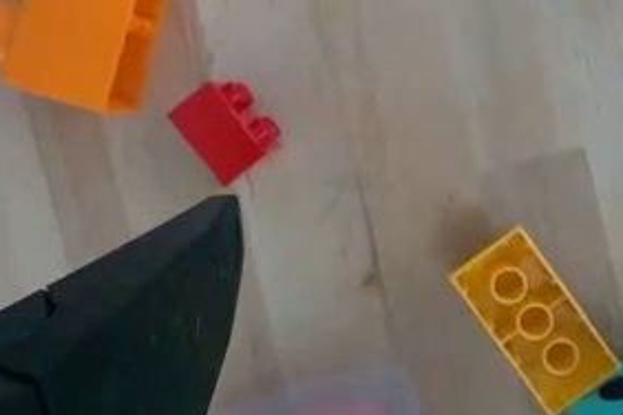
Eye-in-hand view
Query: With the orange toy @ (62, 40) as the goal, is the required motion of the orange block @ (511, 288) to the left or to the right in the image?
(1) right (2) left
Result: (2)
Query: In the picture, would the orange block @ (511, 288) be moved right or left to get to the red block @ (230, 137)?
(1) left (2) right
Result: (1)
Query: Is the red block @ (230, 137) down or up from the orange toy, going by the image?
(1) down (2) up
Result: (1)
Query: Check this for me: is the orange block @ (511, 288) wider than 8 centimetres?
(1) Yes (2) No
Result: (2)
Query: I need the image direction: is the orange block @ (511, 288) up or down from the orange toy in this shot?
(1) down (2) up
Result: (1)
